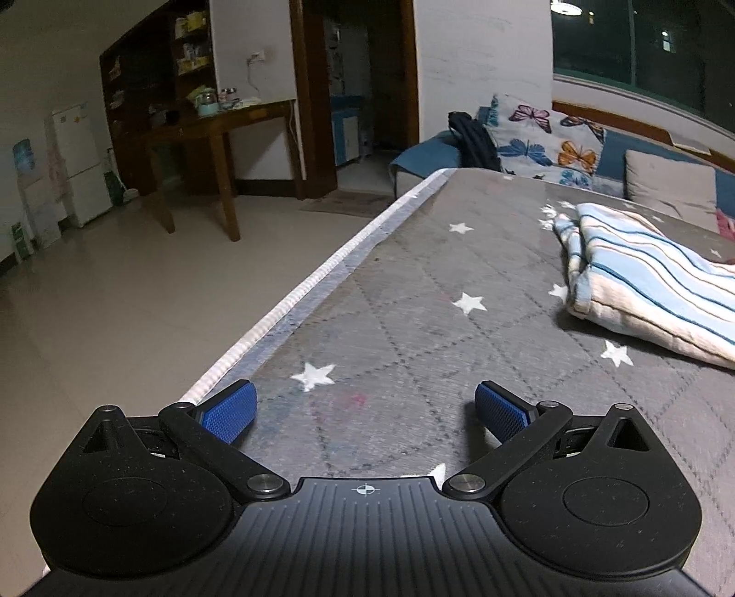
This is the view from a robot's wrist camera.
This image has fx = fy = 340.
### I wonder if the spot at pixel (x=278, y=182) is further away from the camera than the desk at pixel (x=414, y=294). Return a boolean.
True

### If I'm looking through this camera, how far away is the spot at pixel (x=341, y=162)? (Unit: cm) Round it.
Estimated at 298 cm.

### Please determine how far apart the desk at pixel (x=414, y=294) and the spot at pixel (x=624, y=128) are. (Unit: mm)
Straight line: 2102 mm.

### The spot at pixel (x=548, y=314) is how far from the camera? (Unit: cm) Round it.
That's 22 cm.

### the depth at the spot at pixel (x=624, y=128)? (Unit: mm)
About 1382 mm.

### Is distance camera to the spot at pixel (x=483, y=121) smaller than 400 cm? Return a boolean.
True

